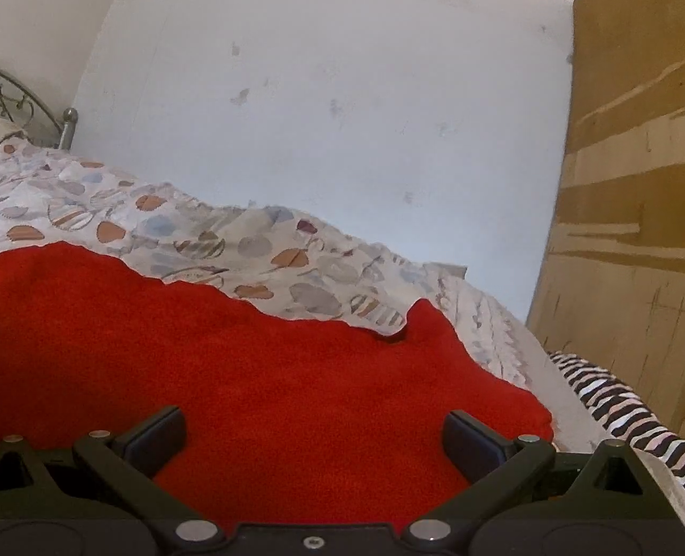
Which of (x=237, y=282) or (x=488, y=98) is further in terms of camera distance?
(x=488, y=98)

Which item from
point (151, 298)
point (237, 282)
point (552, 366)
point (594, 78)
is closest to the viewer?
point (151, 298)

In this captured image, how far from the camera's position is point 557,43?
1.428 meters

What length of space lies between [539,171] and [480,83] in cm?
44.3

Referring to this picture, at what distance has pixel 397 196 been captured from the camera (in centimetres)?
154.9

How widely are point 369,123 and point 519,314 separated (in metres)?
0.986

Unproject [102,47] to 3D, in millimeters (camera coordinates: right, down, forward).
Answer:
(-1236, -1290, 1582)

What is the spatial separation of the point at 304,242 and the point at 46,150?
770 mm

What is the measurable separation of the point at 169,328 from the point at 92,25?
2.254m

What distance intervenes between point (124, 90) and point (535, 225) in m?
1.977

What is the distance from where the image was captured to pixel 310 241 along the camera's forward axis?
28.28 inches

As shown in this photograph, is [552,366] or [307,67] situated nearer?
[552,366]

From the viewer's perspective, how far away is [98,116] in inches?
63.38

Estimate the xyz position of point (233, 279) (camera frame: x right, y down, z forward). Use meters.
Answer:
(-0.138, 0.000, 0.492)

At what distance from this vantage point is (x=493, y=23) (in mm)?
1453

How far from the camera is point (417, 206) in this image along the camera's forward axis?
1545mm

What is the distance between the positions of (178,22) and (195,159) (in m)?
0.778

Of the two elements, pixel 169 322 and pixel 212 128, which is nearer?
pixel 169 322

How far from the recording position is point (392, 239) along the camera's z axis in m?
1.561

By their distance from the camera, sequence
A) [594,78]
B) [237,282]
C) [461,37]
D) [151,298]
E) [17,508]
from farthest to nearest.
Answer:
[461,37]
[594,78]
[237,282]
[151,298]
[17,508]

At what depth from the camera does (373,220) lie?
61.52 inches

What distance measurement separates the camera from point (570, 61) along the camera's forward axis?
1.430 meters

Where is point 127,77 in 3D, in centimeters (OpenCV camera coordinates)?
(-103.0, -103.2, 158.5)
